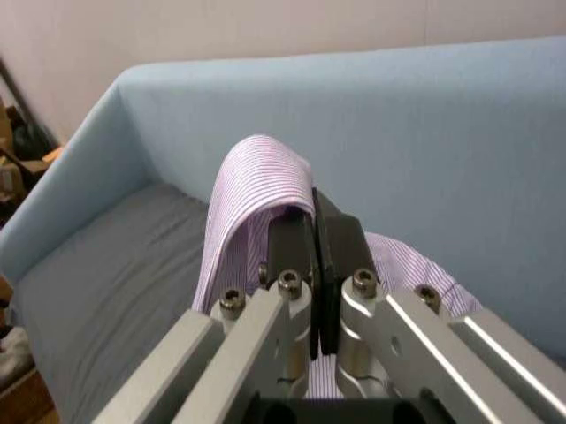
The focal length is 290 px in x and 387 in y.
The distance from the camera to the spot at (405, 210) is 61.0 centimeters.
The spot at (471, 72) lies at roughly 46.4 centimeters from the camera.
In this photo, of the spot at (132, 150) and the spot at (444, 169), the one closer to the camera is the spot at (444, 169).
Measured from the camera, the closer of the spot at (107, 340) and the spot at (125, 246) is the spot at (107, 340).
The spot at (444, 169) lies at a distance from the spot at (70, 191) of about 126.1 centimeters.
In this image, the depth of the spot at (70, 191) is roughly 110.3 centimeters.
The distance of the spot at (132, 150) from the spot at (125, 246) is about 43.8 centimeters.
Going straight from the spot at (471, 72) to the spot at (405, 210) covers 22.8 centimeters.
